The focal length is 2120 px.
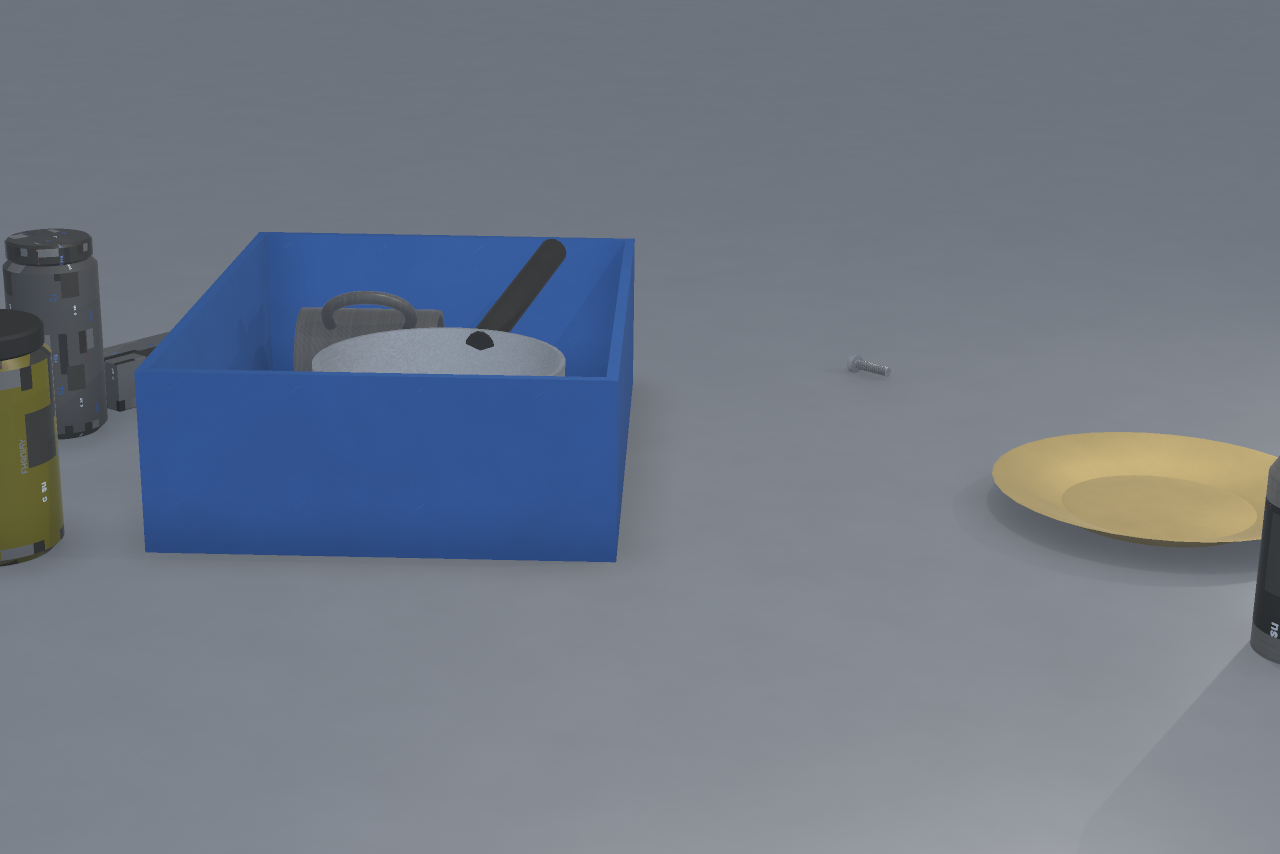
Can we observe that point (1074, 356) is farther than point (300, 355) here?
Yes

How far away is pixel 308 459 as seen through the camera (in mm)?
1330

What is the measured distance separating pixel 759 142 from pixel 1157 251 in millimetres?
723

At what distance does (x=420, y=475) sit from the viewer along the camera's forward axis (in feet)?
4.369

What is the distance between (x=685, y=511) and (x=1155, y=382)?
1.675 ft

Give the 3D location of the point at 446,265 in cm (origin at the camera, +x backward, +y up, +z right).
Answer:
(-169.3, 12.9, -15.4)

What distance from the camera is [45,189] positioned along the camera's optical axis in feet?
8.006

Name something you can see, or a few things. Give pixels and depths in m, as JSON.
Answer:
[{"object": "plate", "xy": [1142, 486], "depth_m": 1.487}]

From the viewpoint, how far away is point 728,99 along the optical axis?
313.5 cm

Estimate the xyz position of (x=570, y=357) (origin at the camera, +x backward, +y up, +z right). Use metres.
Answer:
(-1.714, 0.056, -0.056)

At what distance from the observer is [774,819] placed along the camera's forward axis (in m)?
1.025

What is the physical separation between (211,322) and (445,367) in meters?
0.167

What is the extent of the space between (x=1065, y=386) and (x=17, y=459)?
849mm

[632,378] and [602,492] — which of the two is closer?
[602,492]

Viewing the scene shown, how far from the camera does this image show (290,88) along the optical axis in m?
3.180

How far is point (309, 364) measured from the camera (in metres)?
1.606

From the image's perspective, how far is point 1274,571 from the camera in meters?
1.200

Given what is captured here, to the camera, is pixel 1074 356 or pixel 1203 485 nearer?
pixel 1203 485
